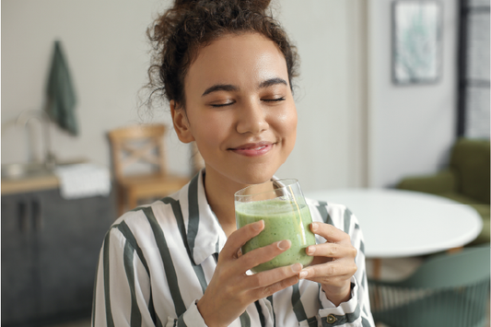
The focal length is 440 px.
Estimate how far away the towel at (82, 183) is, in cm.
289.1
